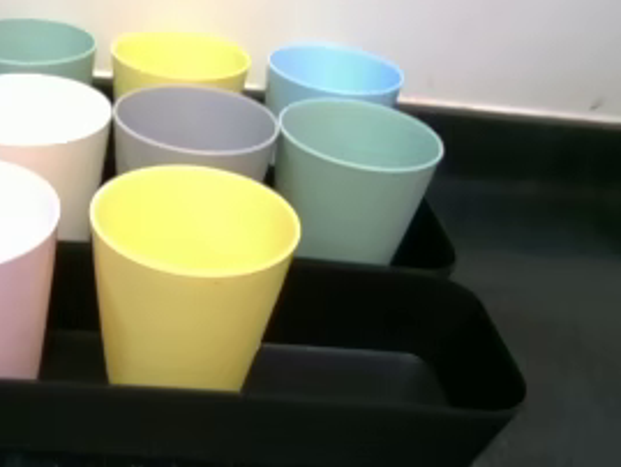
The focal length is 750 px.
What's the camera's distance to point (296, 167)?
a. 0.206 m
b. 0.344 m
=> b
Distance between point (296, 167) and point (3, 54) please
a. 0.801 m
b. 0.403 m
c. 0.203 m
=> c
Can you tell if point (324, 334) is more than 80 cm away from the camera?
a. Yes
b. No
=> b
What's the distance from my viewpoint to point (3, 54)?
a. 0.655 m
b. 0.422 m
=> b
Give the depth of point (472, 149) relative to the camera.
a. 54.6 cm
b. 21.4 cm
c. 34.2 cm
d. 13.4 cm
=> a
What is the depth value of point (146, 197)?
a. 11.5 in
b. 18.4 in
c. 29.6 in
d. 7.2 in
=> a
